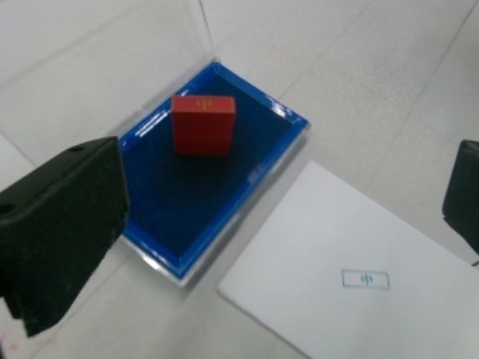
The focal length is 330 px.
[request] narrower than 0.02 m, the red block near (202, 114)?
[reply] No.
